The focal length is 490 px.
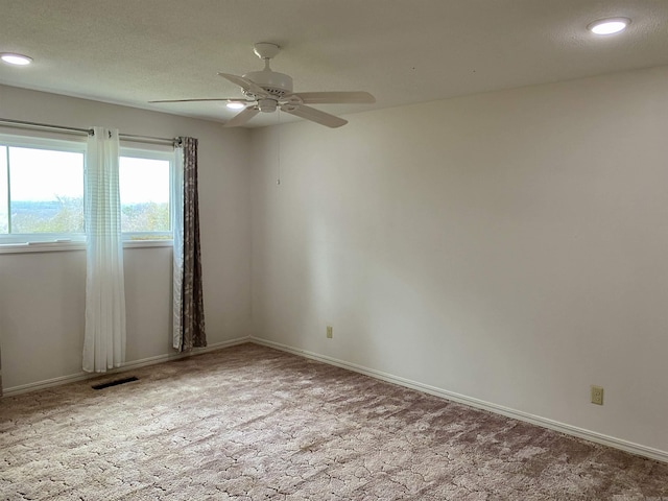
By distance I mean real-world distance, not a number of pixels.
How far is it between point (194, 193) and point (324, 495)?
326 cm

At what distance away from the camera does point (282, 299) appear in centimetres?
533

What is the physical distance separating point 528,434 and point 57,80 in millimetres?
4144

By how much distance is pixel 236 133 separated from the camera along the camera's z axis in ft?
17.8

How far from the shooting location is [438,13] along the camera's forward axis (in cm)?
224

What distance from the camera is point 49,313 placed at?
13.4 feet

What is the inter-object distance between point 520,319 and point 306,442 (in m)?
1.72

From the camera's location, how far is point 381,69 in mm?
3121

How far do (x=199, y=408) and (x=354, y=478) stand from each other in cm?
149

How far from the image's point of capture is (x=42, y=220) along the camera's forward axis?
4051mm

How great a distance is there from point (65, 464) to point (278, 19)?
2700 mm

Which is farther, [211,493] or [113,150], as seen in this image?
[113,150]

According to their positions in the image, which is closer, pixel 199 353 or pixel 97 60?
pixel 97 60

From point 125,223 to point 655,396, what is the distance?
4362 mm

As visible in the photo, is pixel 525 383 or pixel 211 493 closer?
pixel 211 493

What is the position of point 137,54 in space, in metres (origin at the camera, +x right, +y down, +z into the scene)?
(-1.17, -1.16, 2.93)

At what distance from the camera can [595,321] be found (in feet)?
10.5

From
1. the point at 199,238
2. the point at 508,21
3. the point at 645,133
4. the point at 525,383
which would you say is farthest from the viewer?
the point at 199,238

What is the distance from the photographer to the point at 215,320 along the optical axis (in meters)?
5.34

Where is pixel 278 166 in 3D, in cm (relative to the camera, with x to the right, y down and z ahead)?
(-59, -89, 527)

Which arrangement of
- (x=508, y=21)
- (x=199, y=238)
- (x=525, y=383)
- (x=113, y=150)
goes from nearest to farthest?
(x=508, y=21) → (x=525, y=383) → (x=113, y=150) → (x=199, y=238)

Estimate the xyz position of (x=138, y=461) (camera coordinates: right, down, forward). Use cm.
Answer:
(-114, 123, 289)

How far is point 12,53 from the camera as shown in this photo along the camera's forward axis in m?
2.96
